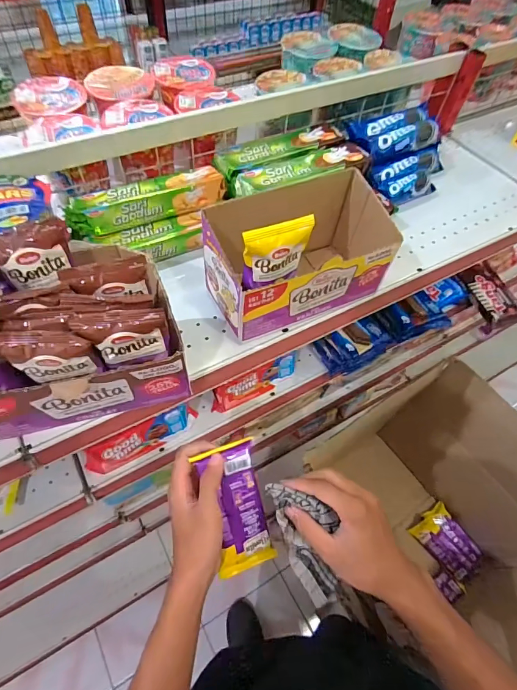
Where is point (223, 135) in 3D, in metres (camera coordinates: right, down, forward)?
(-0.054, -0.320, 0.578)

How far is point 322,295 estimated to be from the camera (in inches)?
18.25

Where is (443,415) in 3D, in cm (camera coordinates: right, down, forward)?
(41.8, 16.1, 84.5)

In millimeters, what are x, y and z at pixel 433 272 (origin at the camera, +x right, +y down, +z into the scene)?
(270, -112, 585)

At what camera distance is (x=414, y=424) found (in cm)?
93.4

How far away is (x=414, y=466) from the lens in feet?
3.27

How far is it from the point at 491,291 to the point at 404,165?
32.2cm

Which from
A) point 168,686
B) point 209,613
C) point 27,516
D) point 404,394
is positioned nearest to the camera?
point 168,686

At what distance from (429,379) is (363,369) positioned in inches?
5.67

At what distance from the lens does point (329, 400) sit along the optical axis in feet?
2.94

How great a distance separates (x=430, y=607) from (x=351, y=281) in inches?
13.61

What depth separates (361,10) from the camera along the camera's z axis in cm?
180.9

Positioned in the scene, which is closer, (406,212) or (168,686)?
(168,686)

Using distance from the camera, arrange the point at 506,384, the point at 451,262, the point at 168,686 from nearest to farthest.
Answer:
the point at 168,686 < the point at 451,262 < the point at 506,384

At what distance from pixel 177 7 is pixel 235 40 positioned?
339 mm

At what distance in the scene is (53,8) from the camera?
1395 millimetres

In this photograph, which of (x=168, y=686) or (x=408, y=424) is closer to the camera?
(x=168, y=686)

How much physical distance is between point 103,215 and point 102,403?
25.0cm

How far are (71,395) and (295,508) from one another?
0.829 feet

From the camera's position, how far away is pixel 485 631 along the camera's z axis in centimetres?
67.5

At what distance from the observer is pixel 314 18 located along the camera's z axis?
1.63 metres

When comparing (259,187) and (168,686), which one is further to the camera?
(259,187)

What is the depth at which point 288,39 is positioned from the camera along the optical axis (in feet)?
2.45
